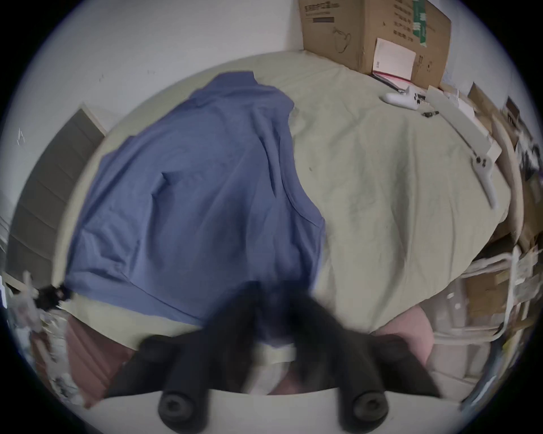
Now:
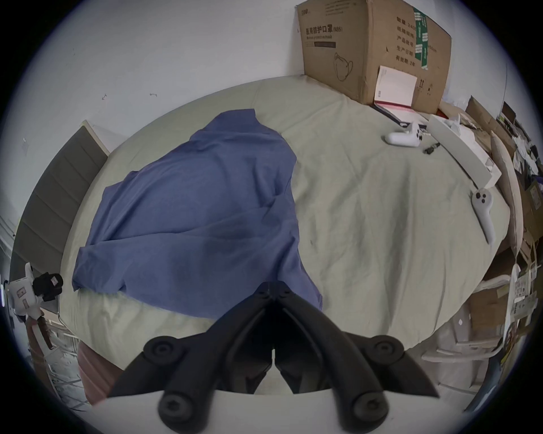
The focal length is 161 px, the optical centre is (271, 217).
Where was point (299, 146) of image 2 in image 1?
[296, 97]
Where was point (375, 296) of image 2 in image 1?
[384, 225]
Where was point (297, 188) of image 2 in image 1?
[295, 126]
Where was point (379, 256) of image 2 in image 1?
[384, 186]
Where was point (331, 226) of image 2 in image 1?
[331, 156]
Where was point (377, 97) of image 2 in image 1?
[375, 68]
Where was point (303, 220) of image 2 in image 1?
[302, 151]
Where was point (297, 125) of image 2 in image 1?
[296, 83]
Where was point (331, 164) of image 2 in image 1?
[328, 111]
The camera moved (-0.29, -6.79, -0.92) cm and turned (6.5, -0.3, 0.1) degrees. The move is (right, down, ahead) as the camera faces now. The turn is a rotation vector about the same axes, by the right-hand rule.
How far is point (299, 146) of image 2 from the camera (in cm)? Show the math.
Same point in image 1: (296, 97)
Lens distortion: too large to triangulate
Depth ≈ 29.5 cm
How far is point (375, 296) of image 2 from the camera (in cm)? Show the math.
Same point in image 1: (384, 225)
Lens distortion: too large to triangulate
Depth ≈ 14.6 cm
